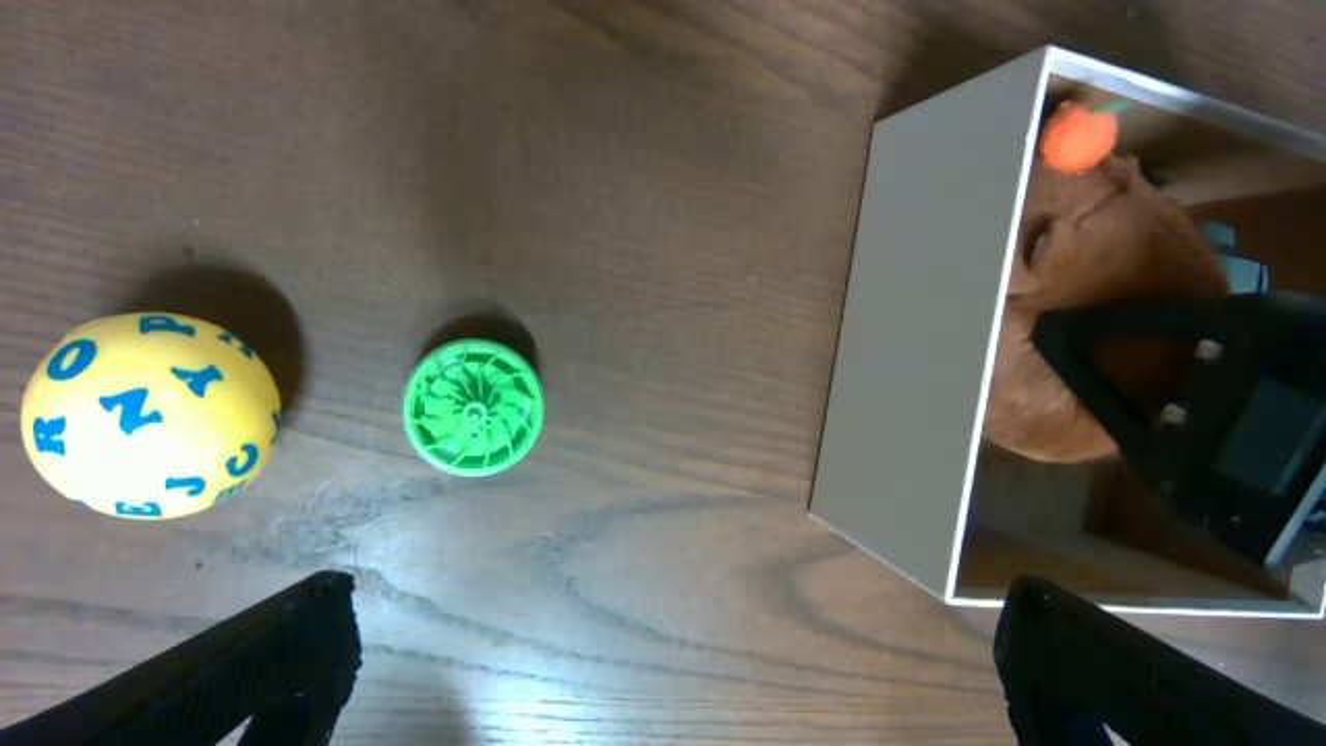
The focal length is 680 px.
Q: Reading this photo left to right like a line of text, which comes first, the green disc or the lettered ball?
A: The lettered ball
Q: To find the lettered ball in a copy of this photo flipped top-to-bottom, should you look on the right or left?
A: Left
